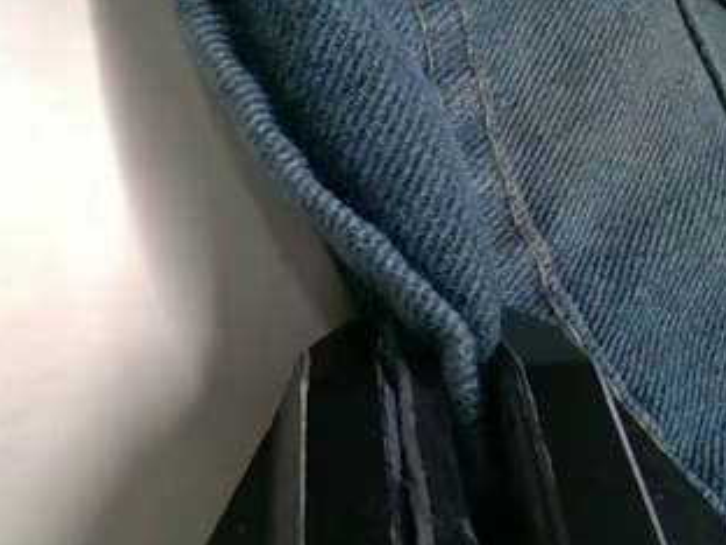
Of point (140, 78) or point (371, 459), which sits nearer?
point (371, 459)

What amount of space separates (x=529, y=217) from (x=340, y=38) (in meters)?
0.032

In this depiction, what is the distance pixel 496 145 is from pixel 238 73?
32 mm

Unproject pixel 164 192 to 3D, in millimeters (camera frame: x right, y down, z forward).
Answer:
(-20, -8, 91)

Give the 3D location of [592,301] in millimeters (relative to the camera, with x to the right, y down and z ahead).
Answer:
(26, 3, 102)

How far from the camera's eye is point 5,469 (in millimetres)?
78

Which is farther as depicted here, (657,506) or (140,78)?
(140,78)

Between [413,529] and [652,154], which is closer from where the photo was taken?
[413,529]

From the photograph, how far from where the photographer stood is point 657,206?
111mm

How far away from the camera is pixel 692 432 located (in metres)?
0.101

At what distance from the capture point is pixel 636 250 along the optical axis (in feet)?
0.352

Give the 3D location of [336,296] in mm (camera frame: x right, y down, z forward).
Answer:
(-3, 3, 98)

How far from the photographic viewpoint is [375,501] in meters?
0.063

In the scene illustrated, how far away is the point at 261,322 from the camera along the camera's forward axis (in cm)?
9.4

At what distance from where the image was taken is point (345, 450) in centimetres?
6.7

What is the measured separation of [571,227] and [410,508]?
0.048 meters

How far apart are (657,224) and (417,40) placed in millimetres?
37

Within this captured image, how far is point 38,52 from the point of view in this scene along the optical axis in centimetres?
8.7

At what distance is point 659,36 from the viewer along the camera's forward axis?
0.121m

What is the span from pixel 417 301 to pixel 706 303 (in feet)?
0.159

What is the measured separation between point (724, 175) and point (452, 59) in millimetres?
41
